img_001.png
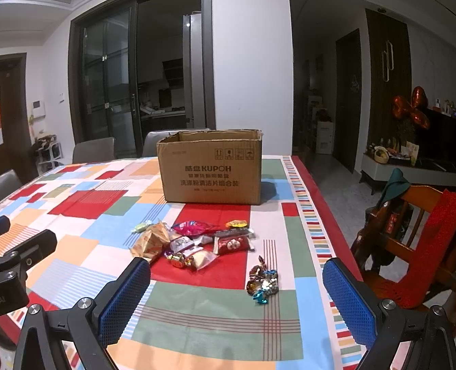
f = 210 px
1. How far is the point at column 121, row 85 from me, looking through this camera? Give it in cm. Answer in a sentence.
Relative to the camera, the point at column 121, row 85 sits at a depth of 164cm.
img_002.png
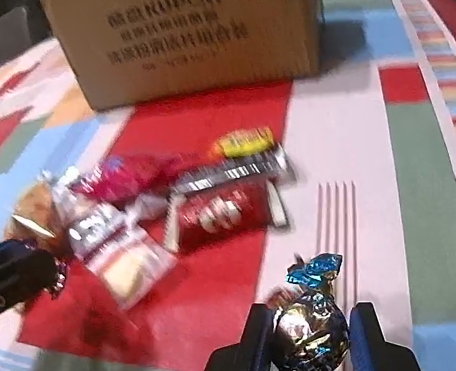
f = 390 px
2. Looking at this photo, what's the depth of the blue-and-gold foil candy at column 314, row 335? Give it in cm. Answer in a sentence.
Measured from the camera, the blue-and-gold foil candy at column 314, row 335 is 11cm away.
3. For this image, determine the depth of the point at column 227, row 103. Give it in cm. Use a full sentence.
The camera's distance to the point at column 227, row 103 comes out to 32cm.
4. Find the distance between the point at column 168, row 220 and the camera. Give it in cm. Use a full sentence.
The camera's distance to the point at column 168, row 220 comes out to 22cm.
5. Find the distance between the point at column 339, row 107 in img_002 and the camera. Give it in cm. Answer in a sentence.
The point at column 339, row 107 in img_002 appears at a camera distance of 27cm.
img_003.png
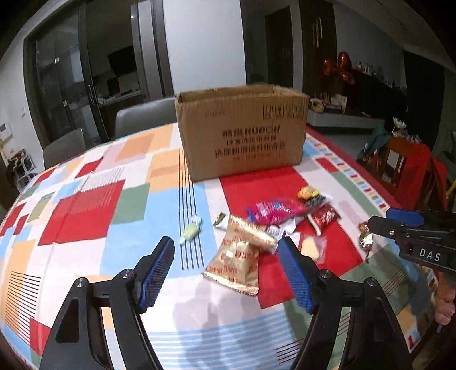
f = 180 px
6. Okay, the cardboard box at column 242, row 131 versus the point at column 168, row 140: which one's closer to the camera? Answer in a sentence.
Of the cardboard box at column 242, row 131 and the point at column 168, row 140, the camera is closer to the cardboard box at column 242, row 131.
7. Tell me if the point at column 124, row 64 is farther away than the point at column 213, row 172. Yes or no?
yes
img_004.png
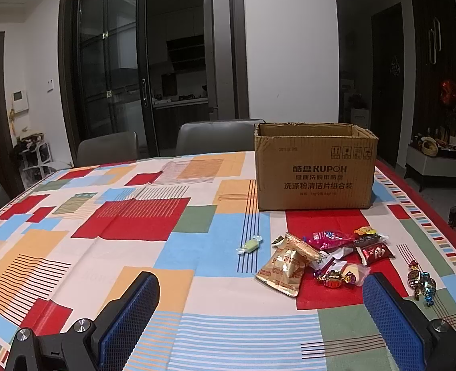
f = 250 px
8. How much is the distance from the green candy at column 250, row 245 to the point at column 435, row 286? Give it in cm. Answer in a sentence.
The 3D distance between the green candy at column 250, row 245 and the point at column 435, row 286 comes to 29cm.
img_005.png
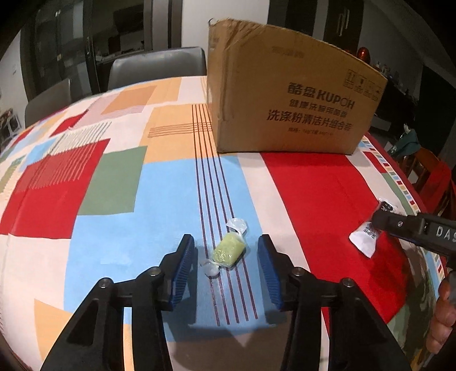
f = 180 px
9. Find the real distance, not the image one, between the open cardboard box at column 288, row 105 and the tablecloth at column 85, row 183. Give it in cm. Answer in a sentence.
The 3D distance between the open cardboard box at column 288, row 105 and the tablecloth at column 85, row 183 comes to 25cm.
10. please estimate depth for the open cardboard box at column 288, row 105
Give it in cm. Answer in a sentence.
The camera's distance to the open cardboard box at column 288, row 105 comes out to 16cm.
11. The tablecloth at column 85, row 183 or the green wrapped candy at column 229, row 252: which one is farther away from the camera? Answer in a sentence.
Given the tablecloth at column 85, row 183 and the green wrapped candy at column 229, row 252, the farther one from the lens is the tablecloth.
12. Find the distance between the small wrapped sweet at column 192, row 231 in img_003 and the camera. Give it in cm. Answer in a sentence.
The distance from the camera to the small wrapped sweet at column 192, row 231 in img_003 is 23cm.
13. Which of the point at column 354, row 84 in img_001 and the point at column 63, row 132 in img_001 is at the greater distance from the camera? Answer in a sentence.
Of the two, the point at column 354, row 84 in img_001 and the point at column 63, row 132 in img_001, the farther is the point at column 354, row 84 in img_001.
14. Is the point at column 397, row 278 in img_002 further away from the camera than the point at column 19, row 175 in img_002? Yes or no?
no
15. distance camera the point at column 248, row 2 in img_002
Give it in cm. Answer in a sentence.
From where the picture was taken, the point at column 248, row 2 in img_002 is about 27cm away.
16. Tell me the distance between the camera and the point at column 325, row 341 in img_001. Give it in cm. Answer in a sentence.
The distance between the lens and the point at column 325, row 341 in img_001 is 17cm.
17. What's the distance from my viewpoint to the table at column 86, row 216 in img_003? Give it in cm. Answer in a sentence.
The table at column 86, row 216 in img_003 is at a depth of 28cm.
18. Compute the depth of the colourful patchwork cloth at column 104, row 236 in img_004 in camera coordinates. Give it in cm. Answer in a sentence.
Looking through the camera, the colourful patchwork cloth at column 104, row 236 in img_004 is about 46cm away.
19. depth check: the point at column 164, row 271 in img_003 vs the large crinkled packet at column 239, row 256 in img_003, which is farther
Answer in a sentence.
Of the pair the point at column 164, row 271 in img_003 and the large crinkled packet at column 239, row 256 in img_003, the one farther out is the large crinkled packet at column 239, row 256 in img_003.
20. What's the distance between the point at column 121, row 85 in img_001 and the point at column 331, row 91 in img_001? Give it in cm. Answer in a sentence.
The point at column 121, row 85 in img_001 and the point at column 331, row 91 in img_001 are 335cm apart.
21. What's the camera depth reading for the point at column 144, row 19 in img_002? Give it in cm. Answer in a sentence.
The point at column 144, row 19 in img_002 appears at a camera distance of 30cm.
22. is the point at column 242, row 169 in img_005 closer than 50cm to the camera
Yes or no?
yes
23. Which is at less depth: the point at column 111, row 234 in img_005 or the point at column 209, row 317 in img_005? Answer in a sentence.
In the depth comparison of the point at column 111, row 234 in img_005 and the point at column 209, row 317 in img_005, the closer one is the point at column 209, row 317 in img_005.
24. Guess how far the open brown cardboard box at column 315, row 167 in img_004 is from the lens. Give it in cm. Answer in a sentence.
The photo places the open brown cardboard box at column 315, row 167 in img_004 at a depth of 43cm.
